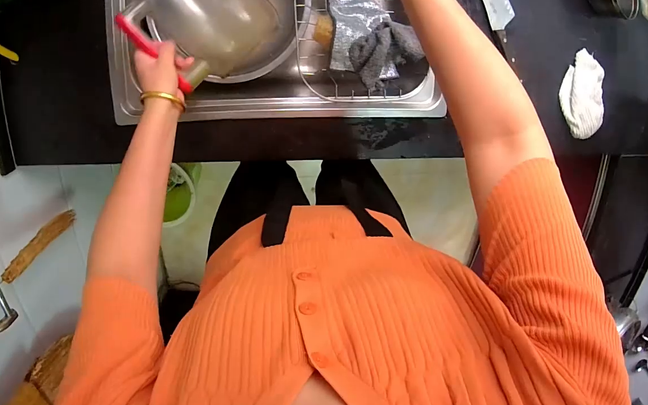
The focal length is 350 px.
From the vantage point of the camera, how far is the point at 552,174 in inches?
9.31

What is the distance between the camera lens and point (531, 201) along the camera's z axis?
8.96 inches

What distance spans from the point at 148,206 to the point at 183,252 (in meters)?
1.218

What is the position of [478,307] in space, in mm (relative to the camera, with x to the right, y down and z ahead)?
(119, 80, 235)

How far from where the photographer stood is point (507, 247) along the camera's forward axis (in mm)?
230

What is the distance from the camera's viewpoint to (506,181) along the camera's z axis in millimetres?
256

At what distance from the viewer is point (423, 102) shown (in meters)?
0.561

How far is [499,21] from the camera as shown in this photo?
50.5cm

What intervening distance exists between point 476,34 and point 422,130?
308 millimetres

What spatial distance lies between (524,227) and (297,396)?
0.620 feet

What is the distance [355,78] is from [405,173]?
87.0 cm

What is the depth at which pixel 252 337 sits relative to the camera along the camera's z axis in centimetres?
23.4

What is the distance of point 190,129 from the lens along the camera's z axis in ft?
2.133

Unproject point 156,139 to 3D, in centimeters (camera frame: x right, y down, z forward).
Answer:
(-19.9, -7.4, 37.5)

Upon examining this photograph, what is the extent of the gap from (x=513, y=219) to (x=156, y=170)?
373 mm

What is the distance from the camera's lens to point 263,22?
0.524 metres

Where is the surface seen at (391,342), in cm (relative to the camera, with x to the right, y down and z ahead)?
(4.9, 9.7, 22.3)
